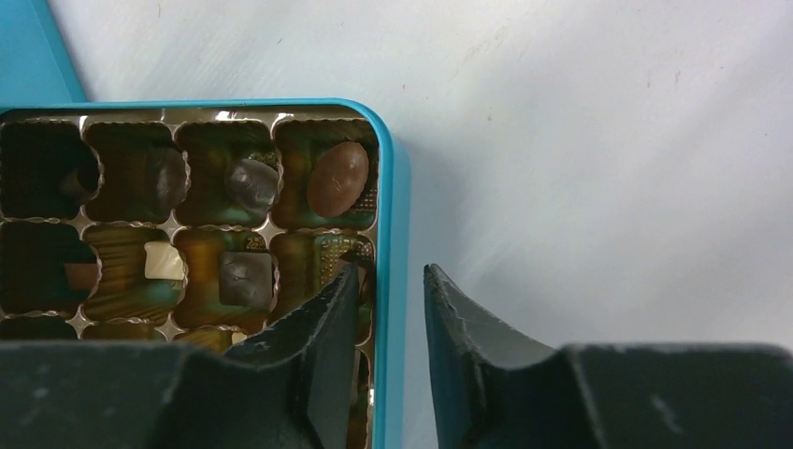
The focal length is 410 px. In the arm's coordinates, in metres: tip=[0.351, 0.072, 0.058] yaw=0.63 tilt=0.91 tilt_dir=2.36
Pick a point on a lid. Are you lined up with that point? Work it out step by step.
Lid: at (39, 81)
Where the gripper would land if lowered vertically: (390, 271)
Gap right in the image ~ -0.233 m
Gap up in the image ~ 0.105 m
Image right, in the arm's axes = (cos(yaw), sin(yaw)) = (cos(0.63), sin(0.63)) = (0.808, 0.589)
Image up, in the arm's axes = (-sin(yaw), cos(yaw)) = (-0.589, 0.808)
Move = gap right * image right + gap up * image up = -0.233 * (0.808, 0.589) + 0.105 * (-0.589, 0.808) = (-0.250, -0.052) m
New position = tip + move = (0.351, 0.072) + (-0.250, -0.052) = (0.101, 0.020) m
Length of the move = sqrt((-0.250)**2 + (-0.052)**2) = 0.255 m
Lined up (within 0.02 m)? 0.255 >= 0.02, so no
